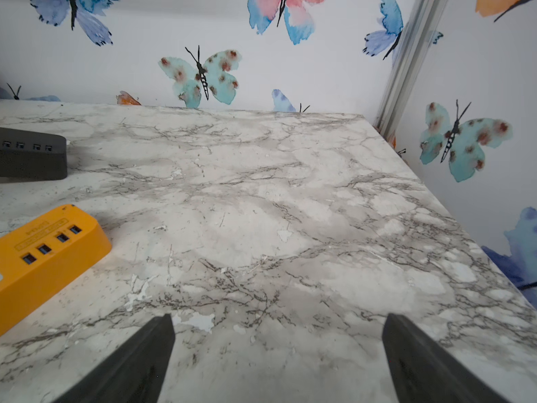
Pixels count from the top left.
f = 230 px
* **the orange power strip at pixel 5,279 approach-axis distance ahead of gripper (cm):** 5.0
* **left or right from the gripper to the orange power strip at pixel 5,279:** left
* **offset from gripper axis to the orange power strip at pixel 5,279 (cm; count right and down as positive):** -17.9, 2.4
